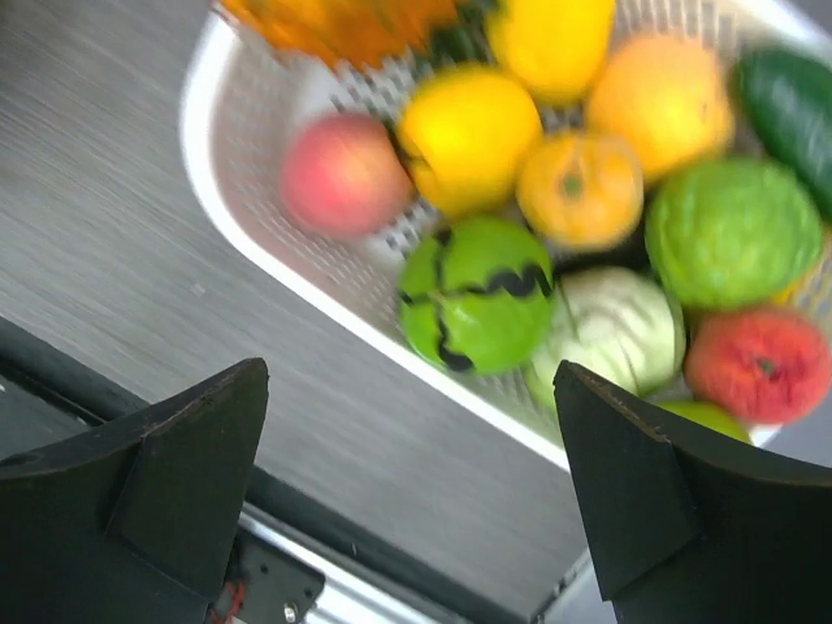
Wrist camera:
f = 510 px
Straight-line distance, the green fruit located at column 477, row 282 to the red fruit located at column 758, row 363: 14.5 cm.
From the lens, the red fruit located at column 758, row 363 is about 24.4 cm away.
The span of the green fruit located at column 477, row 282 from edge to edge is 7.2 cm.
